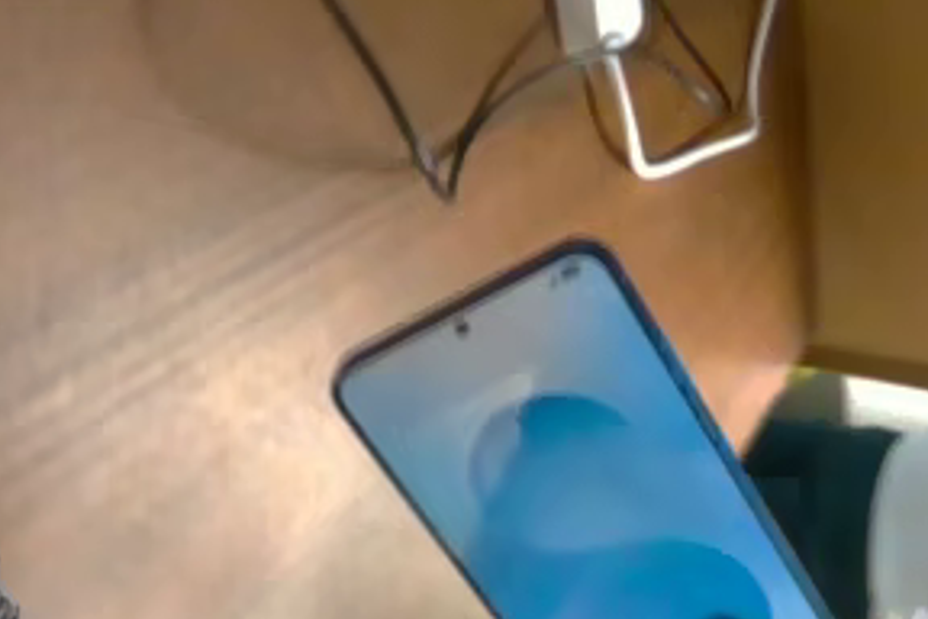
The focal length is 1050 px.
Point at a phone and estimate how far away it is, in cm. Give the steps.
Position in the image: (533, 423)
Opposite edges: (482, 596), (727, 447)
Apparent span = sqrt((727 - 482)**2 + (596 - 447)**2) = 287 px
Actual span ~ 7.4 cm
Distance = focal length * actual span / apparent span = 1050 * 7.4 / 287 = 27.1 cm
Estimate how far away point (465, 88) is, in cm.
50.5
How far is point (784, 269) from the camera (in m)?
0.93
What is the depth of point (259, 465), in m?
0.41
